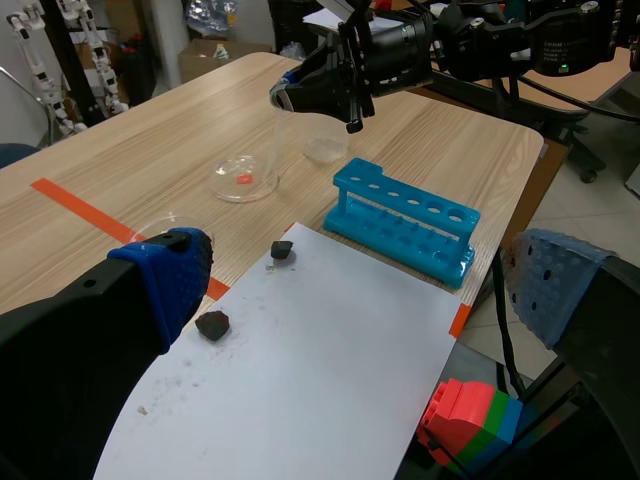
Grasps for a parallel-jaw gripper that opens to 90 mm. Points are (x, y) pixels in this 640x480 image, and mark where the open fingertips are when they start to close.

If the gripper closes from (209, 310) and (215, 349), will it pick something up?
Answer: Yes

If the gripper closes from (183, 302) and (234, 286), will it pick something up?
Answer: No

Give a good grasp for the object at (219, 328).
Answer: [[186, 337], [241, 320]]

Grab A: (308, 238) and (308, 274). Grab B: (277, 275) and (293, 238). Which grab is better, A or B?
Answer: B

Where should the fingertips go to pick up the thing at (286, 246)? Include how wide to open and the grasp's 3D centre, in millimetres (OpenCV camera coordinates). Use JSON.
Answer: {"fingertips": [[263, 261], [299, 249]], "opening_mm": 42, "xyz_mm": [-44, 8, 423]}

